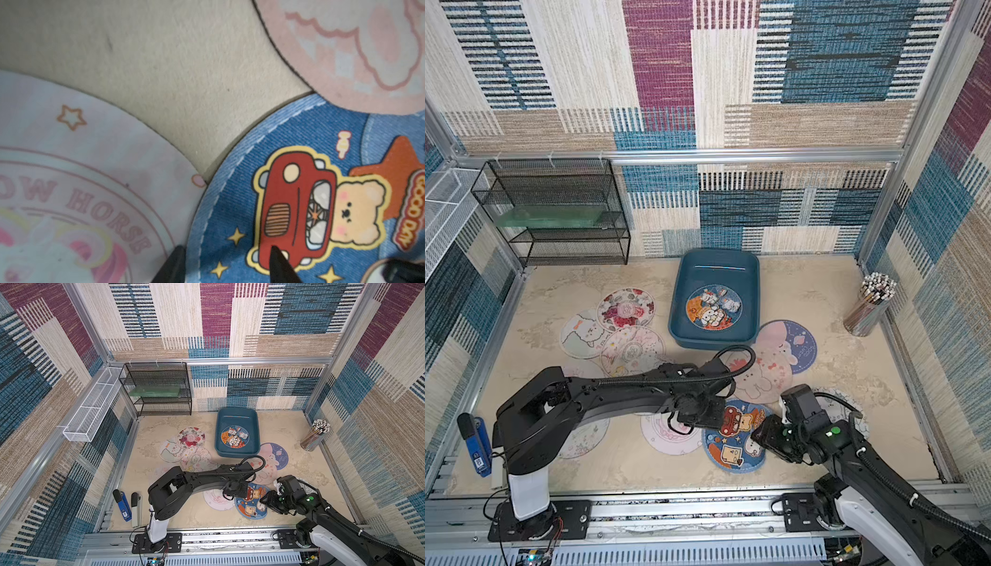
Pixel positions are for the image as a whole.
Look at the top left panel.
Aiming the tool tip at the pink unicorn coaster at (68,206) without moving forward requires 0.066 m left and 0.040 m up.
